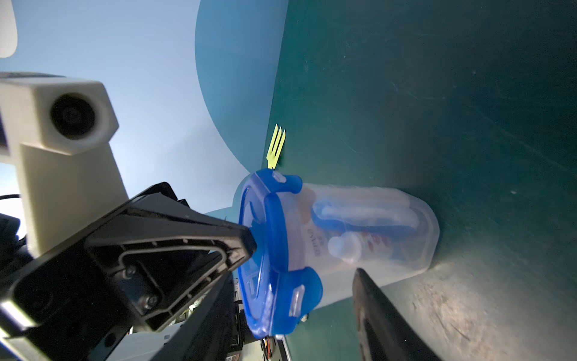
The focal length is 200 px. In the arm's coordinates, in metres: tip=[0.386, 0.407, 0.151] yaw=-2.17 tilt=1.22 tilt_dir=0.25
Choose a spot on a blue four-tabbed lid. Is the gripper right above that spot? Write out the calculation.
Blue four-tabbed lid: pixel (272, 250)
Going straight down, the gripper lands at: (298, 282)
Error right in the image ≈ -0.007 m
Error up in the image ≈ 0.014 m
Image right, in the arm's axes = (cos(yaw), sin(yaw)) = (cos(-2.17), sin(-2.17)) = (-0.564, -0.826)
Image up, in the arm's axes = (-sin(yaw), cos(yaw)) = (0.826, -0.564)
Move = error right · image right + error up · image up = -0.007 · (-0.564, -0.826) + 0.014 · (0.826, -0.564) = (0.016, -0.002) m
New position = tip + move = (0.386, 0.407) + (0.016, -0.002) = (0.402, 0.405) m
Distance to move = √(0.016² + (-0.002)²) = 0.016 m
Lined up (within 0.02 m)? 0.016 < 0.02, so yes
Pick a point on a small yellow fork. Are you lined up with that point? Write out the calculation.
Small yellow fork: pixel (276, 145)
Going straight down, the gripper lands at: (298, 282)
Error right in the image ≈ -0.350 m
Error up in the image ≈ 0.183 m
Image right, in the arm's axes = (cos(yaw), sin(yaw)) = (cos(-2.17), sin(-2.17)) = (-0.564, -0.826)
Image up, in the arm's axes = (-sin(yaw), cos(yaw)) = (0.826, -0.564)
Move = error right · image right + error up · image up = -0.350 · (-0.564, -0.826) + 0.183 · (0.826, -0.564) = (0.349, 0.186) m
New position = tip + move = (0.386, 0.407) + (0.349, 0.186) = (0.735, 0.593) m
Distance to move = √(0.349² + 0.186²) = 0.395 m
Lined up (within 0.02 m)? 0.395 ≥ 0.02, so no
